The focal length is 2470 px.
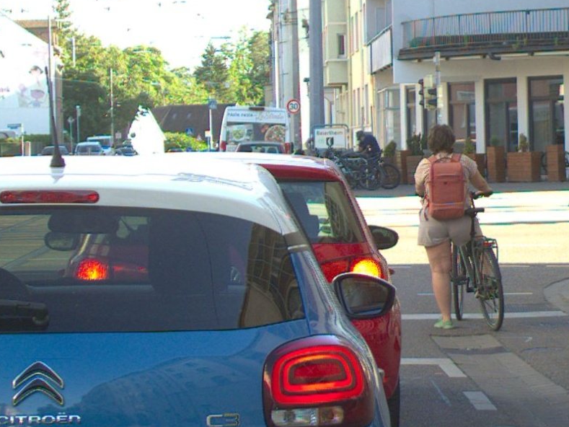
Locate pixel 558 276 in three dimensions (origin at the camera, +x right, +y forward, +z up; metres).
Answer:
(2.91, 26.18, -0.66)

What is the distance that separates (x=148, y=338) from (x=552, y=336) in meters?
14.0

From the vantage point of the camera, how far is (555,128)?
71909 mm

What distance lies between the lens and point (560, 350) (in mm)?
18383

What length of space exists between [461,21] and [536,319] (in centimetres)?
5312

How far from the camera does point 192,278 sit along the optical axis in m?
5.80

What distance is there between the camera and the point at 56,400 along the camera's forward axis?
5.66m

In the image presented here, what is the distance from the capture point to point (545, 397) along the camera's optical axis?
15255 mm

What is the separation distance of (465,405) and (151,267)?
908 centimetres

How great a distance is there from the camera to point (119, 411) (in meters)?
5.65

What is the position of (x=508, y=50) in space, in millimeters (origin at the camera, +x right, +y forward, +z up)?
(6296, 69168, 4528)

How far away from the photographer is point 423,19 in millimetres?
73835

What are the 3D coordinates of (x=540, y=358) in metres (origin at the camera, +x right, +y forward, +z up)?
(1.86, 17.92, -1.04)

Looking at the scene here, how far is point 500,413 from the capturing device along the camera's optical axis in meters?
14.2

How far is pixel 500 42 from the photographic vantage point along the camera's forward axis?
7359 cm

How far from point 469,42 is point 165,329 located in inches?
2694
